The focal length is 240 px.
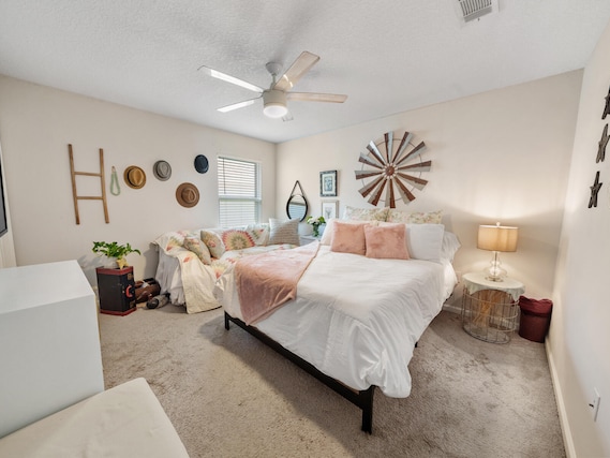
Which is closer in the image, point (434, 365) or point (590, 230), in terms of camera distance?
point (590, 230)

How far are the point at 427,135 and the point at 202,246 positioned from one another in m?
3.18

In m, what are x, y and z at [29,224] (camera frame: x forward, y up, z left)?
(2.47, 0.05, 2.88)

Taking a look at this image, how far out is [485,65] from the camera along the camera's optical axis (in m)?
2.12

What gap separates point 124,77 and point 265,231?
2.57 metres

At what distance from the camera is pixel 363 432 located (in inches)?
53.9

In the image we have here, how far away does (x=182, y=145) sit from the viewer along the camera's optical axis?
3.53 meters

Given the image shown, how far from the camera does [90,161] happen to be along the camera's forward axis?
110 inches

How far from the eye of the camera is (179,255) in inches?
115

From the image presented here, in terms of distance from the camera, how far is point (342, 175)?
3.86m

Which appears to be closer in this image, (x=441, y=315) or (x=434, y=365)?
(x=434, y=365)

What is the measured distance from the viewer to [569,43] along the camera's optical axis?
1830mm

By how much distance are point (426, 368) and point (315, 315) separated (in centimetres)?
110

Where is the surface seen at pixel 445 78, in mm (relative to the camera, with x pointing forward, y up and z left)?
(2336, 1422, -1322)

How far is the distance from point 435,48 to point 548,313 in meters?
2.50

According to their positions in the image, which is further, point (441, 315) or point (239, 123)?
point (239, 123)

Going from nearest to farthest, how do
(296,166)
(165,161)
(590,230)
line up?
(590,230) → (165,161) → (296,166)

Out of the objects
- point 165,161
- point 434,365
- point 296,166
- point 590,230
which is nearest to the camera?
point 590,230

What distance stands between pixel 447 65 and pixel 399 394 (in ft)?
8.25

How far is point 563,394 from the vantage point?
155 centimetres

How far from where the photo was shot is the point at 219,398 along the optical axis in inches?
62.4

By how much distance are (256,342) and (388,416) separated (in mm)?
1194

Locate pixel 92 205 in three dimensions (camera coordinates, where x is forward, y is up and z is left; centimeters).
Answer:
(283, 28, 253)
